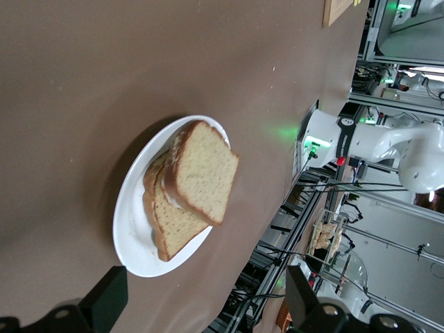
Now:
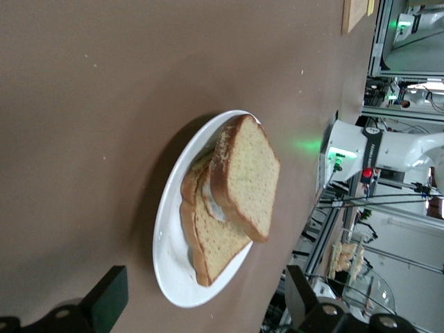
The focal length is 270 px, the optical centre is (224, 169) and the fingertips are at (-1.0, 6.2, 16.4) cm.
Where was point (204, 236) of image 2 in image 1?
[163, 221]
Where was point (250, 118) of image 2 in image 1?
[202, 123]
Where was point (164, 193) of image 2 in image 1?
[122, 188]
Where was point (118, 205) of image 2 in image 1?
[86, 196]
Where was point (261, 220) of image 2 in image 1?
[215, 209]
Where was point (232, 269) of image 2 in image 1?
[192, 247]
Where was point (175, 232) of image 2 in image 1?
[139, 217]
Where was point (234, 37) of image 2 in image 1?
[196, 48]
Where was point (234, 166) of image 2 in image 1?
[185, 166]
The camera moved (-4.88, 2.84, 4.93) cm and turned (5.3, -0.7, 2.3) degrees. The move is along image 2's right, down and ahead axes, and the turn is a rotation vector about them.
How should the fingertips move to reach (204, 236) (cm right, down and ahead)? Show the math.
In image 1: (163, 221)
Lens distortion: small
Corrected for the turn = (163, 221) rotated by (-5.3, 0.7, -2.3) degrees = (168, 250)
Parallax in x = 168 - 204 = -36 px
Pixels from centre = 168 - 224 = -56 px
Depth = (focal length * move right - pixels from centre * move ahead) / parallax = (270 * (-4.88) - (-56) * 4.93) / (-36) = (-1317.6 - (-276.08)) / (-36) = -1041.52 / (-36) = 28.9 cm
Right of the camera = (x - centre x) * depth / focal length = (204 - 224) * 28.9 / 270 = -2.1 cm
Down from the camera = (y - centre y) * depth / focal length = (236 - 169) * 28.9 / 270 = 7.2 cm
Offset = (right, down, depth) - fingertips = (-2.1, 7.2, 28.9) - (-1.0, 6.2, 16.4) = (-1.1, 1.0, 12.5) cm
Would closing now pinch that exact spot? no
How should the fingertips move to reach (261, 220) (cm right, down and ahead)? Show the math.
In image 1: (215, 209)
Lens distortion: small
Corrected for the turn = (215, 209) rotated by (-5.3, 0.7, -2.3) degrees = (220, 235)
Parallax in x = 220 - 261 = -41 px
Pixels from centre = 220 - 224 = -4 px
Depth = (focal length * move right - pixels from centre * move ahead) / parallax = (270 * (-4.88) - (-4) * 4.93) / (-41) = (-1317.6 - (-19.72)) / (-41) = -1297.88 / (-41) = 31.7 cm
Right of the camera = (x - centre x) * depth / focal length = (261 - 224) * 31.7 / 270 = 4.3 cm
Down from the camera = (y - centre y) * depth / focal length = (220 - 169) * 31.7 / 270 = 6.0 cm
Offset = (right, down, depth) - fingertips = (4.3, 6.0, 31.7) - (-1.0, 6.2, 16.4) = (5.3, -0.2, 15.3) cm
Would closing now pinch that exact spot? no
